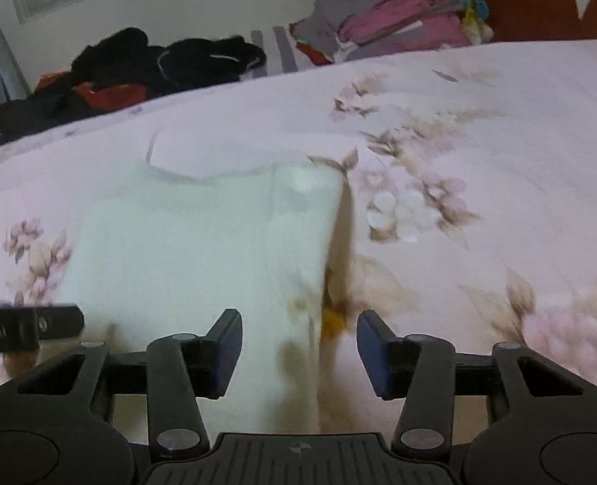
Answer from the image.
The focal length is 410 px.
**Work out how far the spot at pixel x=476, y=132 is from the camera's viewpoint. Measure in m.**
about 0.375 meters

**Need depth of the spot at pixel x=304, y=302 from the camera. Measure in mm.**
about 225 millimeters

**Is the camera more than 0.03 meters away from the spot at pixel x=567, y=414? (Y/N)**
Y

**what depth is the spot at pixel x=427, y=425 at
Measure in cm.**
about 6.2 centimeters

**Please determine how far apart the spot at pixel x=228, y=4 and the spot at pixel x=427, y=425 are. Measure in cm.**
about 195.8 centimeters

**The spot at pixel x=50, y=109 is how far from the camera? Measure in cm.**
about 105.7 centimeters

